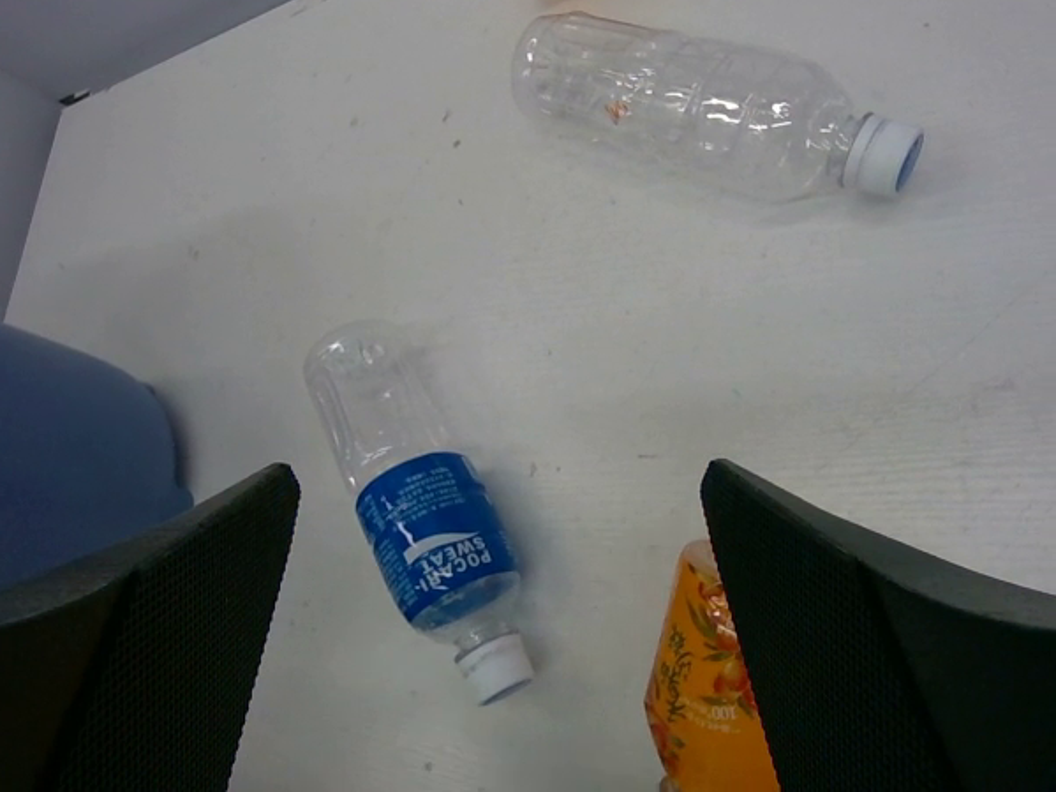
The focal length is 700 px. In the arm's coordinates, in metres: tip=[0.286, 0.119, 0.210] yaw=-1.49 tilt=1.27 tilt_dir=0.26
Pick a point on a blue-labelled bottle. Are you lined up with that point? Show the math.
Blue-labelled bottle: at (427, 528)
Spot straight below the gripper: (726, 549)
Error right in the picture ≈ -0.121 m
Error up in the picture ≈ 0.011 m
Picture right, in the arm's axes = (cos(yaw), sin(yaw)) = (cos(-1.49), sin(-1.49)) = (0.081, -0.997)
Picture up, in the arm's axes = (-sin(yaw), cos(yaw)) = (0.997, 0.081)
Move = error right × picture right + error up × picture up = -0.121 × (0.081, -0.997) + 0.011 × (0.997, 0.081) = (0.001, 0.122) m
Target = tip + move = (0.286, 0.119) + (0.001, 0.122) = (0.287, 0.241) m
Distance to move = √(0.001² + 0.122²) = 0.122 m
Lined up (within 0.02 m)? 0.122 ≥ 0.02, so no
